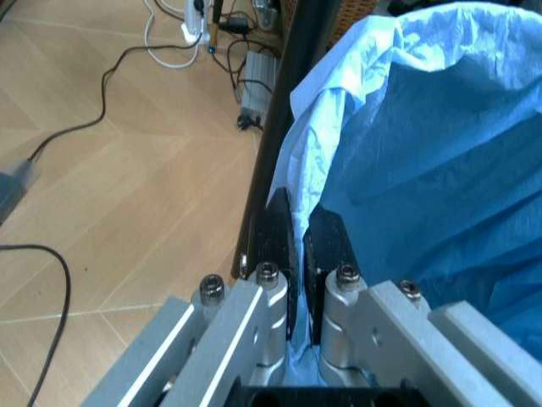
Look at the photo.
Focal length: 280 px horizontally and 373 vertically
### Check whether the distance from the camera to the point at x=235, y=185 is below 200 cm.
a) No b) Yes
b) Yes

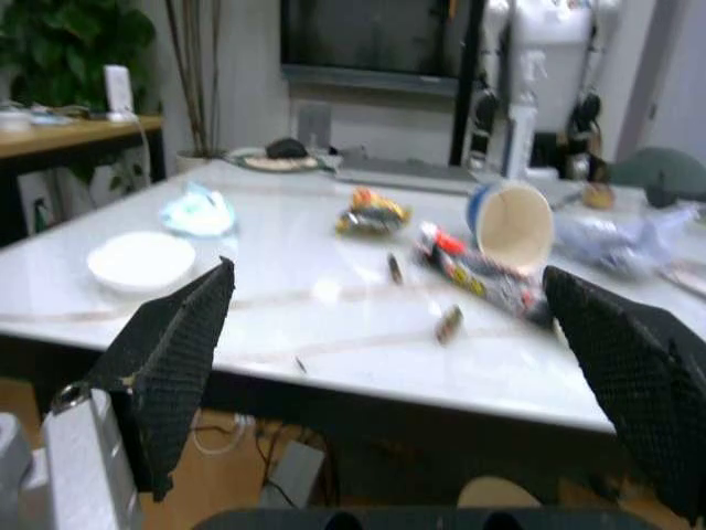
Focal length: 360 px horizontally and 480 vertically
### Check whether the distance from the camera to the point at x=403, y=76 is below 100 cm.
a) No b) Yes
a) No

